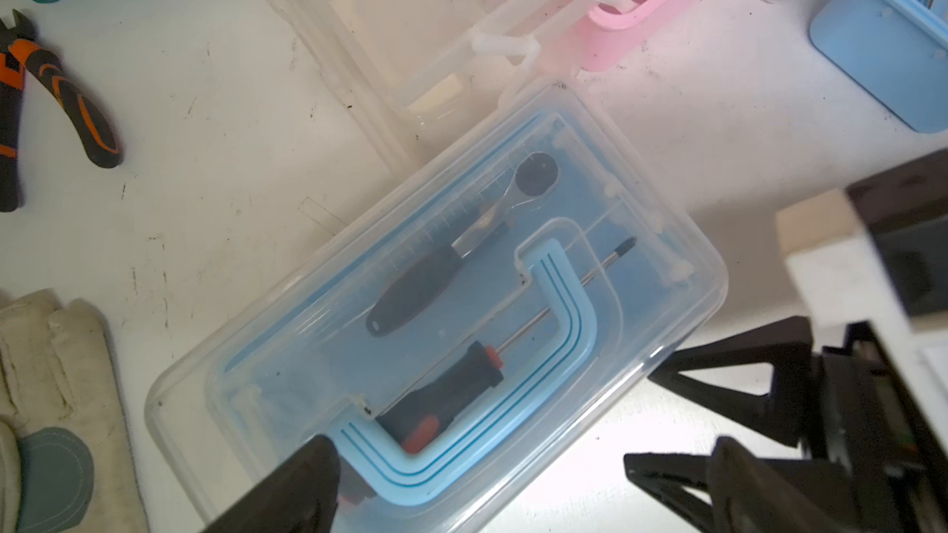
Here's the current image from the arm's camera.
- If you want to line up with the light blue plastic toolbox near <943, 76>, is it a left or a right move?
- Going by the photo, right.
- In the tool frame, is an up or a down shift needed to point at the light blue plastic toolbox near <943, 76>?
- Shift up.
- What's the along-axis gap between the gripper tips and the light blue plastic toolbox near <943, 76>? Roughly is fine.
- 0.24 m more.
